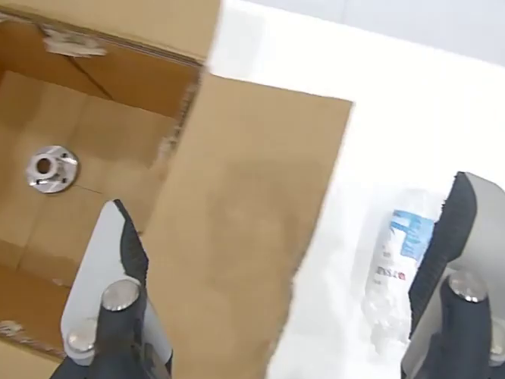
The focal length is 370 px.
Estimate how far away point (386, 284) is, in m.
0.375
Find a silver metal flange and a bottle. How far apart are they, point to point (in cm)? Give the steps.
Silver metal flange: pixel (51, 170), depth ≈ 41.2 cm
Bottle: pixel (401, 245), depth ≈ 38.0 cm
Offset across the image ≈ 39.7 cm
Depth offset = 41.2 − 38.0 = 3.2 cm
Distance = √(offset across the image² + depth offset²) = √(39.7² + 3.2²) = 39.8 cm
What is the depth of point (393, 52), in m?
0.472
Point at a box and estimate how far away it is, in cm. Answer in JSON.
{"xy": [51, 4], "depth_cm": 28.2}
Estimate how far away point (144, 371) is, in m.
0.070
